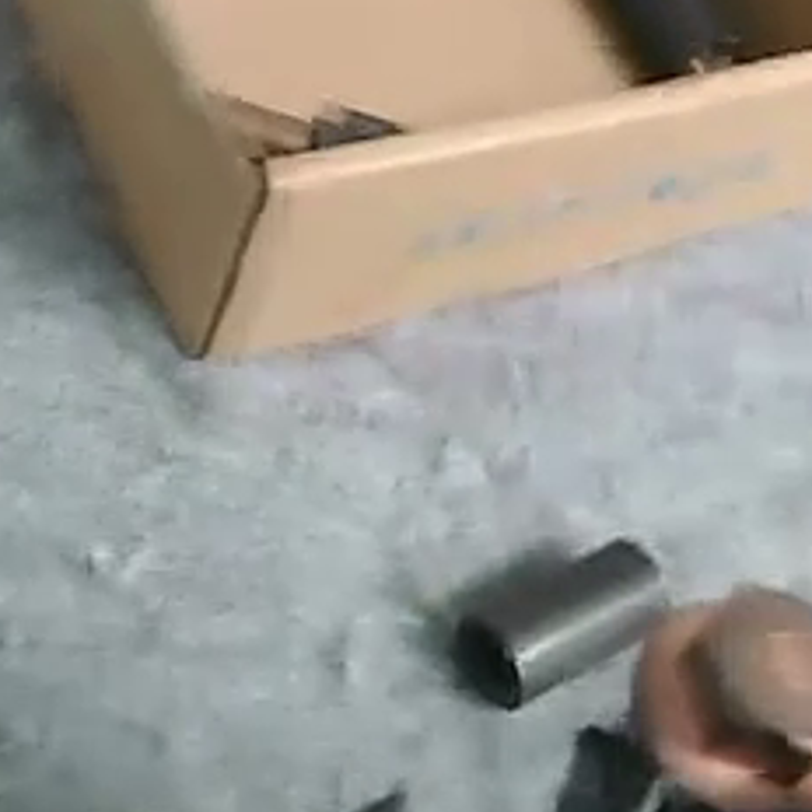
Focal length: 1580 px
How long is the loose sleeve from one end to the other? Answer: At full length, the loose sleeve measures close to 0.033 meters.
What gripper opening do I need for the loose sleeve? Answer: To grasp the loose sleeve, the gripper must open about 0.018 meters.
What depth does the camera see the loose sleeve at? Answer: From the viewpoint of this photo, the loose sleeve is 0.221 meters away.
